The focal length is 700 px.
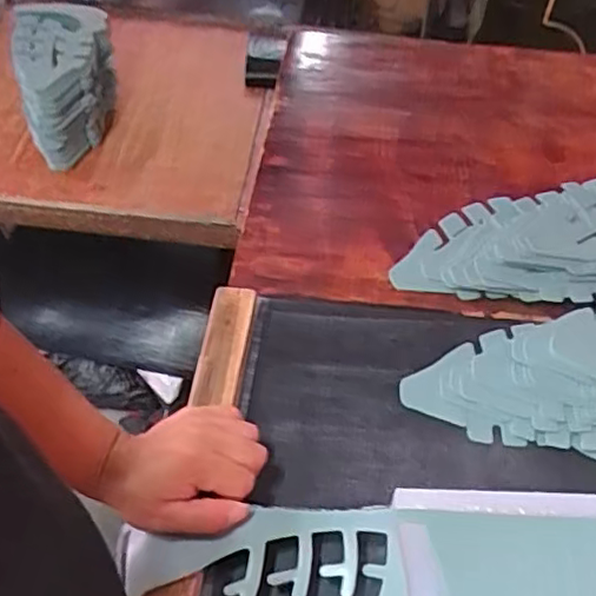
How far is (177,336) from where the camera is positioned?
1.367 m

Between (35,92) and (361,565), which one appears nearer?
(361,565)

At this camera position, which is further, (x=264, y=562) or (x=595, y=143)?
(x=595, y=143)

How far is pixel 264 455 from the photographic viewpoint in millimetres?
477

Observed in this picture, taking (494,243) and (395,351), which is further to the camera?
(494,243)

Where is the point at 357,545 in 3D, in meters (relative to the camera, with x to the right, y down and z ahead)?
(0.039, 0.164, 0.457)

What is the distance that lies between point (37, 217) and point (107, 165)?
0.147 meters

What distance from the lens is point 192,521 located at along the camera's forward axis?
17.68 inches

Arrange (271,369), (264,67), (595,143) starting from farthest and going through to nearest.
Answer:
(264,67) → (595,143) → (271,369)

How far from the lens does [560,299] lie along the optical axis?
581 millimetres

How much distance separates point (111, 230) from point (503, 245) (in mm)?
548

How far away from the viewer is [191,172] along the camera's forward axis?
1037 millimetres

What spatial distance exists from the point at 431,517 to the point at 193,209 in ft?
2.126

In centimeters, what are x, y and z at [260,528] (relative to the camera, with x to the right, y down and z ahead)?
(-2.4, 15.2, 45.9)

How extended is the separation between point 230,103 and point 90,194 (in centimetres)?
26.4

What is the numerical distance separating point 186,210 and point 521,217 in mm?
503

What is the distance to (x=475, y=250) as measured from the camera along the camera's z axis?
2.070 feet

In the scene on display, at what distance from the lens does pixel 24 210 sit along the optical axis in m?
0.944

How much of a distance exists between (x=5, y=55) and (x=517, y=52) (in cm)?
83.0

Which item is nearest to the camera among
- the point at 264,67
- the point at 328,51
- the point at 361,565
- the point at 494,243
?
the point at 361,565

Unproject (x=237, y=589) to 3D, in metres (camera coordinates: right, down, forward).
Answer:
(-0.038, 0.182, 0.436)

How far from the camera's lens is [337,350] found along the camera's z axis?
565 mm

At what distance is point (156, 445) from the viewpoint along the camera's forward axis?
1.506 ft
